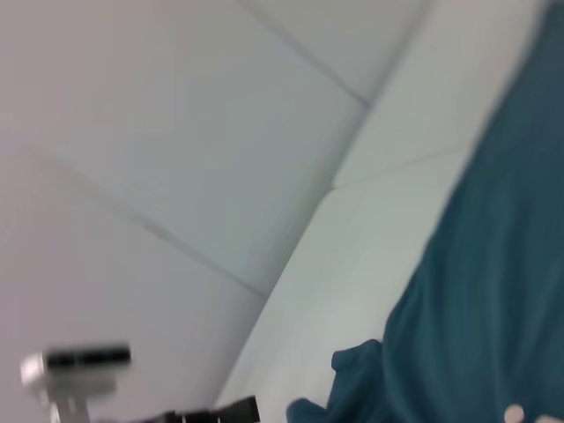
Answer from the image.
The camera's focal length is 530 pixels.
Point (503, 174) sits 51 centimetres from the camera.
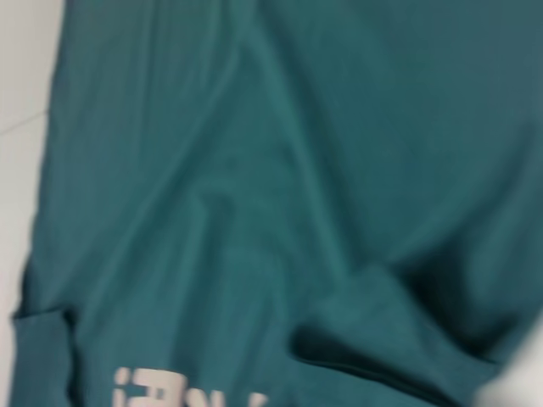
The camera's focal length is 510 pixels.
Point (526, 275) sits 24 centimetres from the camera.
